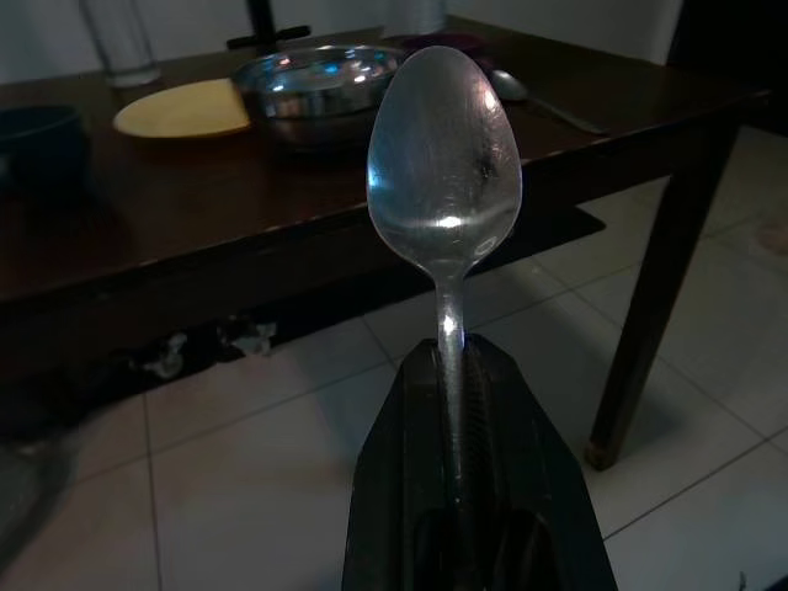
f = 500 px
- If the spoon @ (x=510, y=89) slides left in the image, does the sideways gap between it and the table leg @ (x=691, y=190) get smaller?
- No.
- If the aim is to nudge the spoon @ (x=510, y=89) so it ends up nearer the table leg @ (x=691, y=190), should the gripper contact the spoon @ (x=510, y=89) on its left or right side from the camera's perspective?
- Left.
